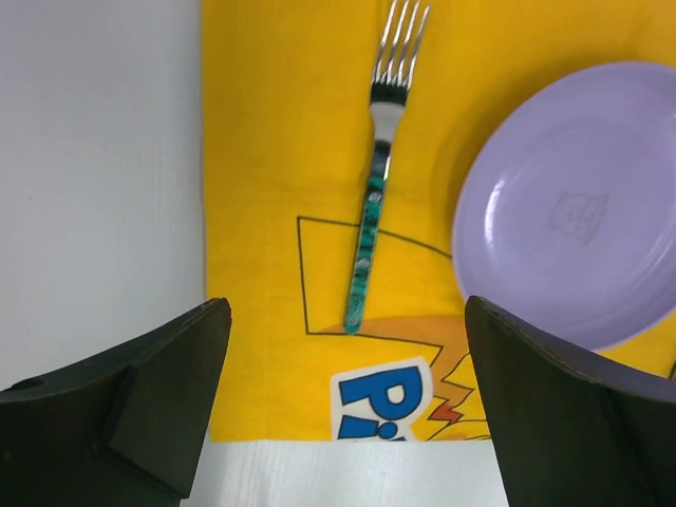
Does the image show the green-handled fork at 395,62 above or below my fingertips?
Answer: In the image, the green-handled fork at 395,62 is above the fingertips.
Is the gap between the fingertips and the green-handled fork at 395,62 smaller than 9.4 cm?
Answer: no
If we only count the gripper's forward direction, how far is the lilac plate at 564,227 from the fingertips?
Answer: The remaining forward travel before the fingers are even with the lilac plate at 564,227 is 124 mm.
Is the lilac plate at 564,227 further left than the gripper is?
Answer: no
